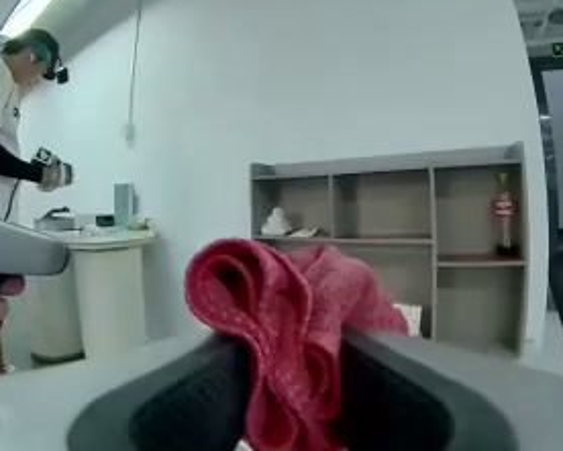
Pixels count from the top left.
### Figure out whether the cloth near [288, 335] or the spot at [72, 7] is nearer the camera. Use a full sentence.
Out of the spot at [72, 7] and the cloth near [288, 335], closest to the camera is the cloth near [288, 335].

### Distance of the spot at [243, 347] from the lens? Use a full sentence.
In camera coordinates, the spot at [243, 347] has a depth of 9.6 cm.

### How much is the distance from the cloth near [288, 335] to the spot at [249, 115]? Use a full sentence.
The straight-line distance between the cloth near [288, 335] and the spot at [249, 115] is 127.7 cm.

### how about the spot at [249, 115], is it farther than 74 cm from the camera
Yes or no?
Yes.

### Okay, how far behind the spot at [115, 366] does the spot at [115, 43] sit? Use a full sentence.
The depth offset of the spot at [115, 43] relative to the spot at [115, 366] is 171.2 cm.

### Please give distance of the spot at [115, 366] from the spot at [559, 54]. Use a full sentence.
Taking depth into account, the spot at [115, 366] and the spot at [559, 54] are 370.1 cm apart.

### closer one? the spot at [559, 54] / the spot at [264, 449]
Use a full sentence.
Between the spot at [559, 54] and the spot at [264, 449], the lens is nearest to the spot at [264, 449].

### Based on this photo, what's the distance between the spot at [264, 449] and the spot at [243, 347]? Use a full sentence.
The spot at [264, 449] and the spot at [243, 347] sit about 4.7 cm from each other.

